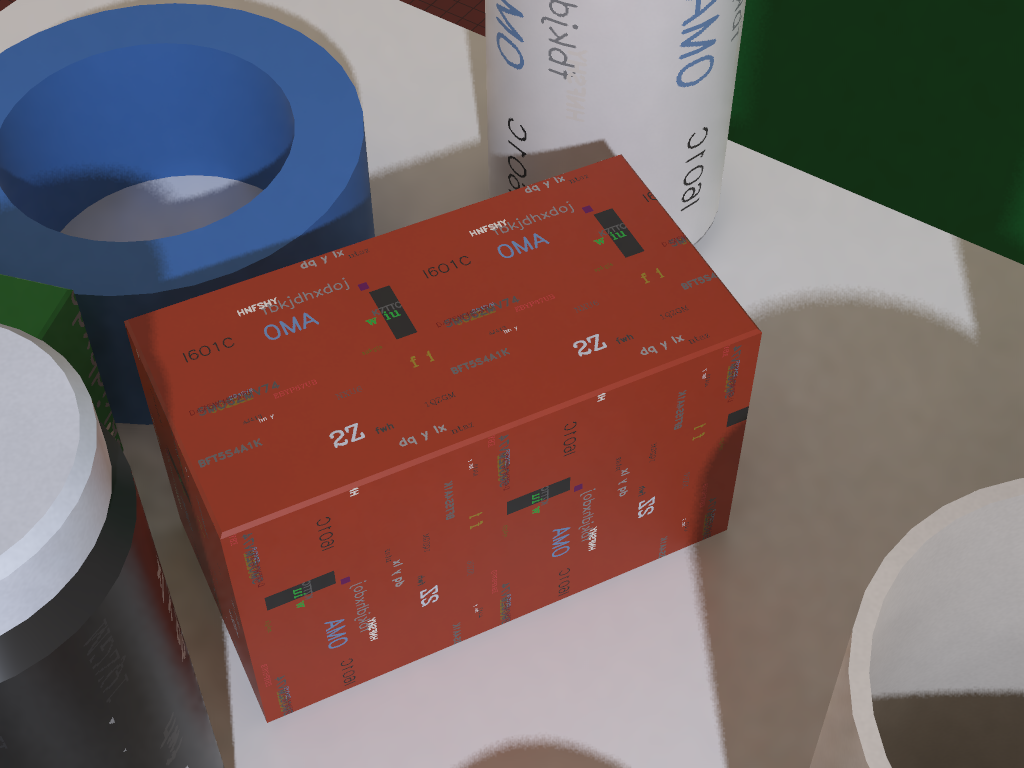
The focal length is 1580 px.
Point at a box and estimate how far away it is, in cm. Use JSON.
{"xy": [447, 425], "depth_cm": 30.9}
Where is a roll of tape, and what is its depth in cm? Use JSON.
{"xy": [164, 122], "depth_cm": 44.7}
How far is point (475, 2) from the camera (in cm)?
205.7
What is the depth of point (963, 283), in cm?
43.4
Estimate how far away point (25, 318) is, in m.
0.345
